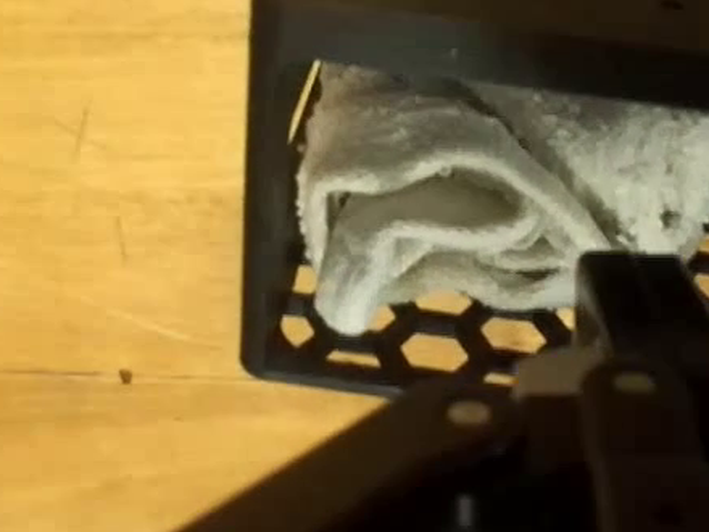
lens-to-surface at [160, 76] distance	34 cm
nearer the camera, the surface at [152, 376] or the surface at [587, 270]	the surface at [587, 270]
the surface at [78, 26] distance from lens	34 cm
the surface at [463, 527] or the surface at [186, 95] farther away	the surface at [186, 95]
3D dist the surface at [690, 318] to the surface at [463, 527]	5 cm
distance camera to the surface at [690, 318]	15 cm
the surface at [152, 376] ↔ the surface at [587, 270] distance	27 cm
